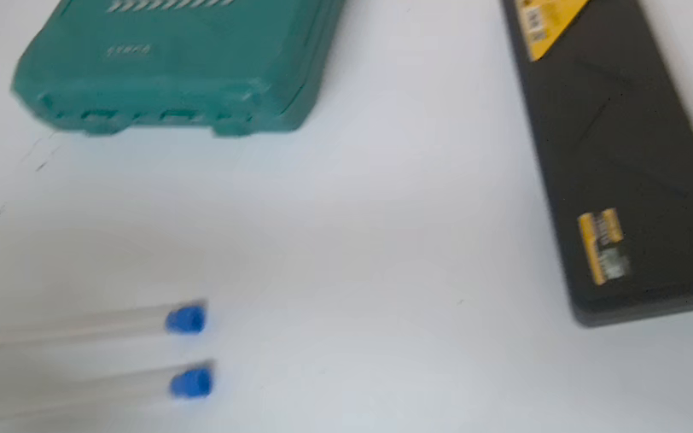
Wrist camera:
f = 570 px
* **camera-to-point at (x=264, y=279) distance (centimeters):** 38.2
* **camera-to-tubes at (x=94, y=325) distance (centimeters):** 41.0
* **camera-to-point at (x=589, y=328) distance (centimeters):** 29.6
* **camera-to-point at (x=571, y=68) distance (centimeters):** 34.9
